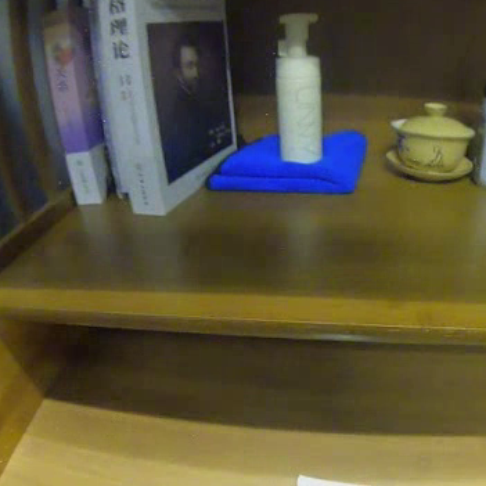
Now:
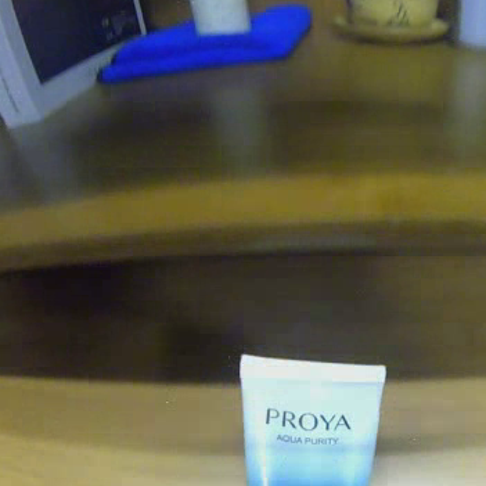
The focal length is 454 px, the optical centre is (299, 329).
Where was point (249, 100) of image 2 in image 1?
[318, 226]
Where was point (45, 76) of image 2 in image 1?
[171, 179]
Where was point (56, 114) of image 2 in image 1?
[173, 211]
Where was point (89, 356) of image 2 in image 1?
[182, 401]
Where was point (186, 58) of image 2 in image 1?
[275, 181]
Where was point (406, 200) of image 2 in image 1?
[431, 314]
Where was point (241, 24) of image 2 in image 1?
[316, 153]
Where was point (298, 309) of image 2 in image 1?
[345, 381]
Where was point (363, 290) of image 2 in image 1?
[392, 370]
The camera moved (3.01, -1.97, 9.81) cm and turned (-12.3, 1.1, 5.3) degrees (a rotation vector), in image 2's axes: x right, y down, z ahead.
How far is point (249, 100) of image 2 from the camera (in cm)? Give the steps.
Same point in image 1: (318, 226)
Lens distortion: too large to triangulate
Depth ~ 19.9 cm
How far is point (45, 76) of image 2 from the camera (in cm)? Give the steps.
Same point in image 1: (171, 179)
Lens distortion: too large to triangulate
Depth ~ 21.4 cm
